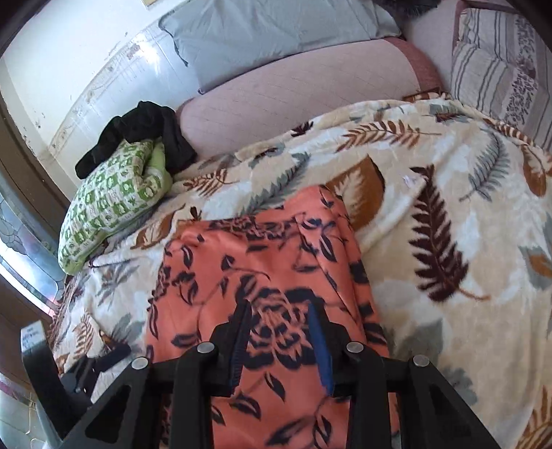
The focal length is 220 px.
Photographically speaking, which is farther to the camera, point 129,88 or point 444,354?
point 129,88

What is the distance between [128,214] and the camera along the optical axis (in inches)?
19.11

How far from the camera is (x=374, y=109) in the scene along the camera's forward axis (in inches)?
16.94

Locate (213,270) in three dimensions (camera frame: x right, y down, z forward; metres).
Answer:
(-0.065, 0.046, 0.222)

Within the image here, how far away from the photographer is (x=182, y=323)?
0.18 meters

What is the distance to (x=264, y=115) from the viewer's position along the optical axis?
48.8cm

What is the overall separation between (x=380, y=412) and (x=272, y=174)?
39.9 cm

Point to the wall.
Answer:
(102, 72)

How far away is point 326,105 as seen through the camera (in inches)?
18.05

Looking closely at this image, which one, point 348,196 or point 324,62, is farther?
point 324,62

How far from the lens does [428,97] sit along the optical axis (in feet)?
1.27

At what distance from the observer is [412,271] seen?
0.609ft

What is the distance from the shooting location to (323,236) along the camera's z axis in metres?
0.20

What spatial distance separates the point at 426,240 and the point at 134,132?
0.73 metres

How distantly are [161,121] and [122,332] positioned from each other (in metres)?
0.55

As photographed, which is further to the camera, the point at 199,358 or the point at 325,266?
the point at 325,266

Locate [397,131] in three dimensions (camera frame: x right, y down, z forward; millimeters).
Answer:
(227, -181, 350)

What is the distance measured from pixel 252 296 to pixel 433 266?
0.582ft
